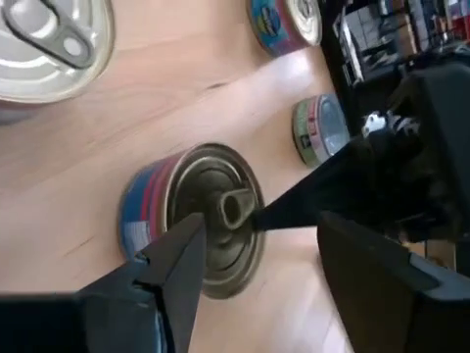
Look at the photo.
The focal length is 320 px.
the salmon can seen at (x=285, y=20) side-to-side offset ... 1.9 inches to the right
the salmon can seen at (x=285, y=20) camera distance ... 12.0 inches
the salmon can seen at (x=285, y=20) above/below tool axis (wrist cam) ... 3.5 inches up
